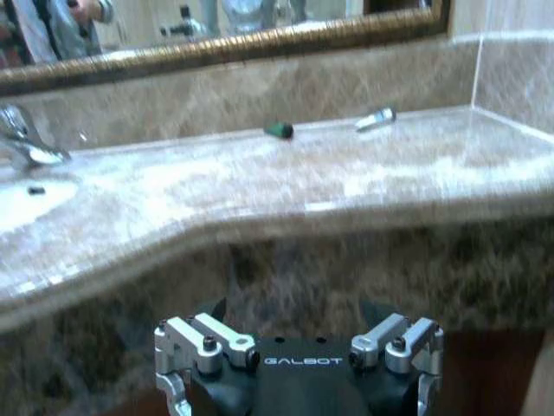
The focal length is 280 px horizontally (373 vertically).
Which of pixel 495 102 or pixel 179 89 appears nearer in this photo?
pixel 495 102

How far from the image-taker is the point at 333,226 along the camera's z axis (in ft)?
1.39

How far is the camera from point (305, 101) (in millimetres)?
679

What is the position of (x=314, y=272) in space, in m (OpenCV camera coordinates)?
(0.056, 0.070, 0.451)

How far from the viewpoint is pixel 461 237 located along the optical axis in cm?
40.6

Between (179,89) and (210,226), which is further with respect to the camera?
(179,89)

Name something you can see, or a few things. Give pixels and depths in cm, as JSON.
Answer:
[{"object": "white tube", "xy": [374, 118], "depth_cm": 65.0}]

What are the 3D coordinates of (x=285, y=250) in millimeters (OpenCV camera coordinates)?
(9, 42, 444)

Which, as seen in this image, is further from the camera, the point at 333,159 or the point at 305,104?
the point at 305,104

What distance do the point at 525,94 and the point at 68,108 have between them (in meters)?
1.05

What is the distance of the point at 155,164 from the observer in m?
0.65

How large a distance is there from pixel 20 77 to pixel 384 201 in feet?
3.14

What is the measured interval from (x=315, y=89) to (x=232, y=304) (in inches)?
16.48

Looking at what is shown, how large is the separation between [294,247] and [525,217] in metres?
0.32

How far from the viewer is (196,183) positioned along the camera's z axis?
0.54 metres

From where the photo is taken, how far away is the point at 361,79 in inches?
25.55

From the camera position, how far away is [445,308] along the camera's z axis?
0.45 meters

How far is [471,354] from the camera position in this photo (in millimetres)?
495
